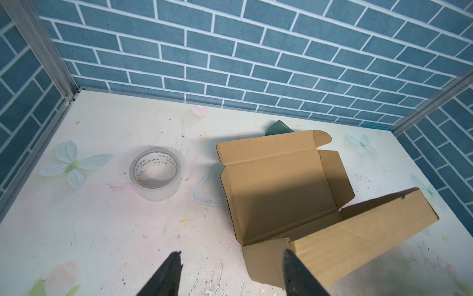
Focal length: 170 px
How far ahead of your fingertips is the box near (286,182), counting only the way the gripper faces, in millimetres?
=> It's 289 millimetres.
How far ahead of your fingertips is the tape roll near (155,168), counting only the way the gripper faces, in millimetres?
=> It's 272 millimetres.
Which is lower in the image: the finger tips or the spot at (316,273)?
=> In the image, the spot at (316,273) appears lower than the finger tips.
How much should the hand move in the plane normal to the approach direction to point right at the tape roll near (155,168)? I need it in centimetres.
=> It's 16.6 centimetres left and 9.4 centimetres down.
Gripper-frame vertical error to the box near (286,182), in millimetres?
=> It's 144 millimetres down.
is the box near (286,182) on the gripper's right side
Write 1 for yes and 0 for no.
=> 1
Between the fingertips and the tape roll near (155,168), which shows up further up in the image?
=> The tape roll near (155,168) is further up in the image.
